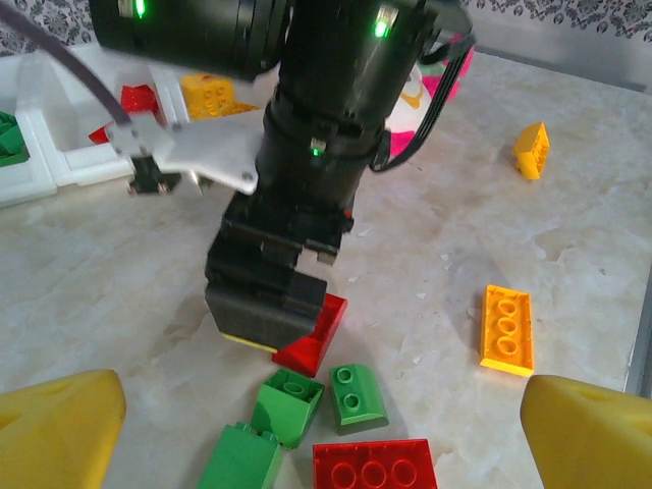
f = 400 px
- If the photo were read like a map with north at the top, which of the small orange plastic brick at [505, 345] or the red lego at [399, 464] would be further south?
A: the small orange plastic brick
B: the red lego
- B: the red lego
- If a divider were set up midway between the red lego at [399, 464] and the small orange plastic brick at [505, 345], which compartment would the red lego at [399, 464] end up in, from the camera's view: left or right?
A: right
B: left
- B: left
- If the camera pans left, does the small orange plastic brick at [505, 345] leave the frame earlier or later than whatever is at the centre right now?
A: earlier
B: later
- A: earlier
